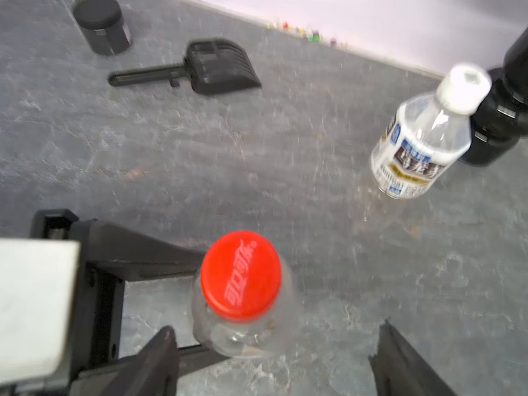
For alignment with the red cap near (240, 273), what lateral step should the arm take? Report lengths in cm. Format: JSON Use signs: + is left. Answer: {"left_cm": 1.3}
How much approach distance remains between the fingertips and the red cap near (240, 273)? Report lengths in cm. Format: JSON Answer: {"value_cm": 1.5}
wrist camera: gripper needs up or down to point at the red cap near (240, 273)? Format: JSON Answer: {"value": "up"}
